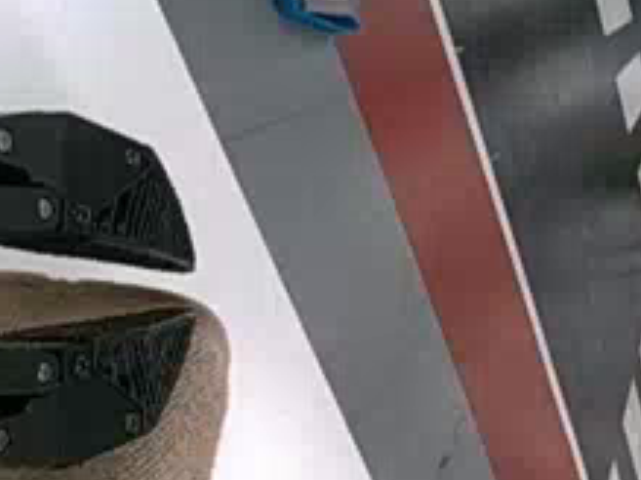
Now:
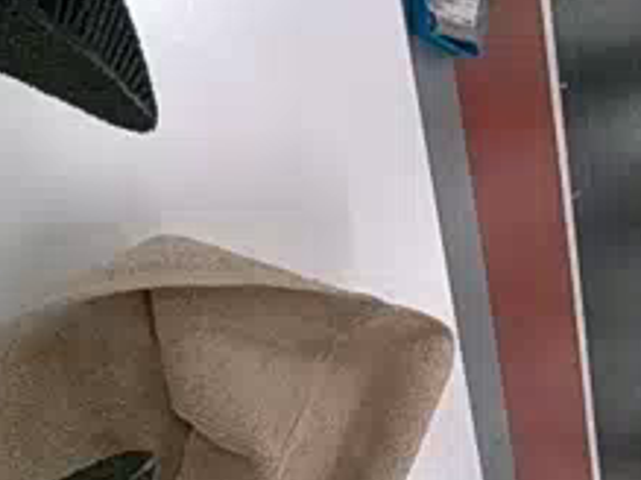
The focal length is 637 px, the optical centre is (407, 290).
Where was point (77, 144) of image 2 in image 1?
out of view
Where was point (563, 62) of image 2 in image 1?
[454, 27]
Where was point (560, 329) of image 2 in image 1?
[504, 294]
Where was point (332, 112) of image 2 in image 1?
[24, 57]
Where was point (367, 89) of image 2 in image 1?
[83, 25]
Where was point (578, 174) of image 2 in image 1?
[492, 136]
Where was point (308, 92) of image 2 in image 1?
out of view
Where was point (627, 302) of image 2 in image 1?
[568, 256]
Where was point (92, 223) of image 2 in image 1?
out of view
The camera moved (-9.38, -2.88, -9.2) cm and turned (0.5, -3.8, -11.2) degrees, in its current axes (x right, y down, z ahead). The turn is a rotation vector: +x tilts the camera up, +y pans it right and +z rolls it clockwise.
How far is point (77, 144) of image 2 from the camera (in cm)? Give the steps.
In image 1: out of view, so can't triangulate
Depth ≈ 28.4 cm
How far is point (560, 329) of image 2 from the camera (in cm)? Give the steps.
In image 1: (504, 294)
Lens distortion: small
With the camera's turn undone = (504, 294) rotated by (-0.5, 3.8, 11.2) degrees = (544, 323)
Disparity in x = 544 - 560 = -16 px
Pixels from centre = 544 - 407 = 137 px
Depth = (focal length · move right - pixels from centre · move ahead) / disparity = (637 · (-9.38) - 137 · (-9.2)) / (-16) = (-5975.06 - (-1260.4)) / (-16) = -4714.66 / (-16) = 294.7 cm
